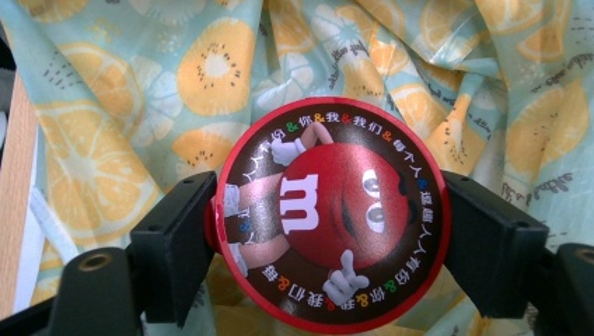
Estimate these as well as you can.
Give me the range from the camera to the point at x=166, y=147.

Roughly 14.4 cm.

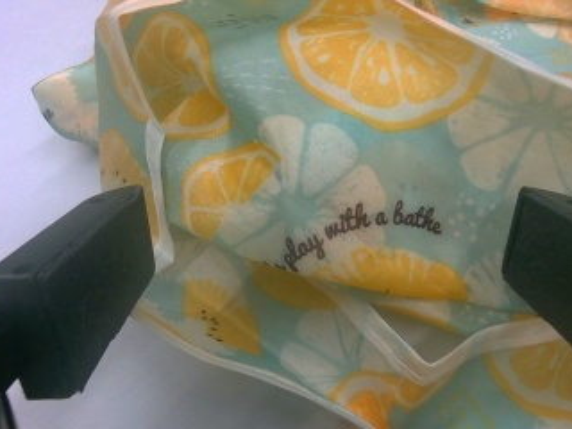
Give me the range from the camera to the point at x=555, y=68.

Roughly 15.8 cm.

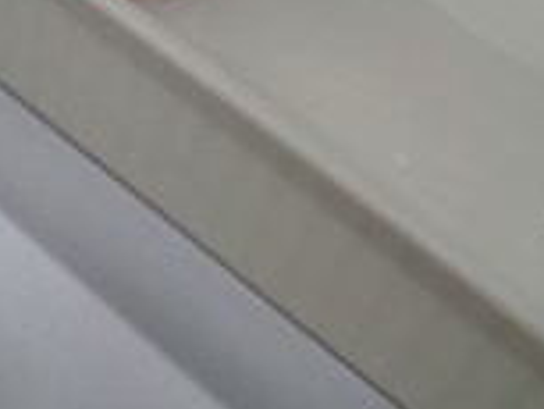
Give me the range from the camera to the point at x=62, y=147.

Roughly 15.7 cm.

